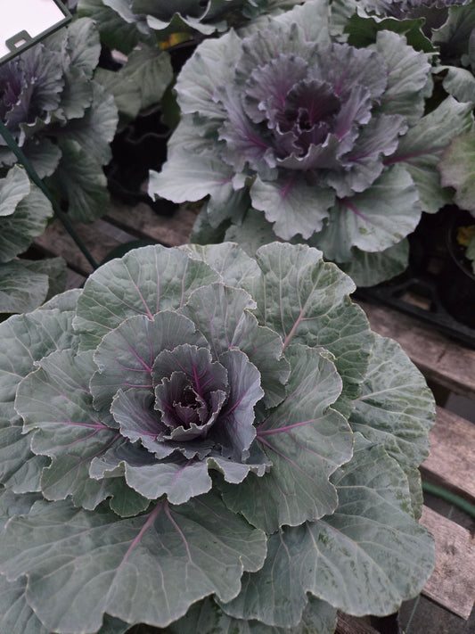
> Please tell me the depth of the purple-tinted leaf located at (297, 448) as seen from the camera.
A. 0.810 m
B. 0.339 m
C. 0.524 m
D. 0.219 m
C
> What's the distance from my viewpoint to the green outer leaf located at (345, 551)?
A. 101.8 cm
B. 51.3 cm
B
